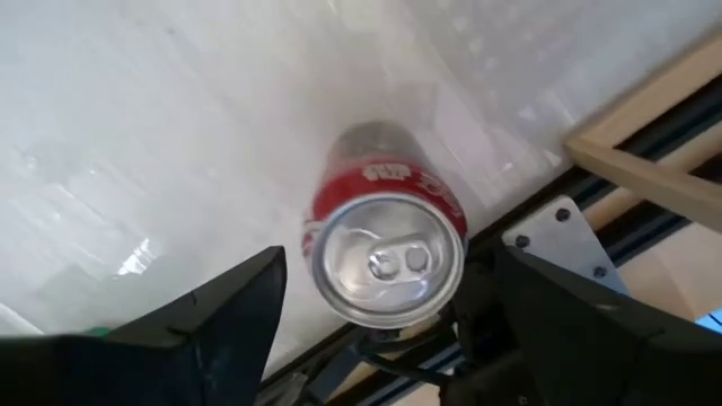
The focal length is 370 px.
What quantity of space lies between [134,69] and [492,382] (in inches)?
10.08

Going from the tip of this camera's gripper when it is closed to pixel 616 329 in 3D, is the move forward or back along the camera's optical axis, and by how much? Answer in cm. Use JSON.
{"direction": "back", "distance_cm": 4.7}

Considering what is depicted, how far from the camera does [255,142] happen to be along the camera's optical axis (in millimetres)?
235

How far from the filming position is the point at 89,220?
0.832 ft

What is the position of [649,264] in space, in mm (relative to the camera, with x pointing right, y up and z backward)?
(216, -46, -273)

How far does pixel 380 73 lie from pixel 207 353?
192mm

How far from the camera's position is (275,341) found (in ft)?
0.95

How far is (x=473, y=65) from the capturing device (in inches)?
8.63

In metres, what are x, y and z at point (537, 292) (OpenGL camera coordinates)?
(0.041, -0.021, -0.086)

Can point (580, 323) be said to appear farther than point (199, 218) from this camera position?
No

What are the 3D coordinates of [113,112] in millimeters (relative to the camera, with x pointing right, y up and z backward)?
(-155, 57, -228)

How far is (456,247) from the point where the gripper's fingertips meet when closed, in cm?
3.7

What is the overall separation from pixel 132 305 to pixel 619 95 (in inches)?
14.48

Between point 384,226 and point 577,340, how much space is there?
7.6 cm

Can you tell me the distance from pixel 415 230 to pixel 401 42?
13.0 centimetres

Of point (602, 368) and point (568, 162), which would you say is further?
point (568, 162)

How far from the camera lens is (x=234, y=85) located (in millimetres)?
223

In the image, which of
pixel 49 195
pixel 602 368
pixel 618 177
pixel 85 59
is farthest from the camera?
pixel 49 195

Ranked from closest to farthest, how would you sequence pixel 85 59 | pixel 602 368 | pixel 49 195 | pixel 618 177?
pixel 602 368, pixel 618 177, pixel 85 59, pixel 49 195

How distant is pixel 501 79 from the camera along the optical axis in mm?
222

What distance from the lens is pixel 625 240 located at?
241mm

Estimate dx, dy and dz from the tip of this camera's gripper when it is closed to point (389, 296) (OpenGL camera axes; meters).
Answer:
(0.000, -0.017, -0.032)

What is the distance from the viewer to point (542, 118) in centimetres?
23.0

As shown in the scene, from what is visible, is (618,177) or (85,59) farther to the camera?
(85,59)

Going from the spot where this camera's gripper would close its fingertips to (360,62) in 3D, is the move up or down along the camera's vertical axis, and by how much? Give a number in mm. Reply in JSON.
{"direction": "up", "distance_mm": 102}

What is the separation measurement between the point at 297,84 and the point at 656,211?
24.4 centimetres

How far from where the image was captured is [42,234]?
0.26 m
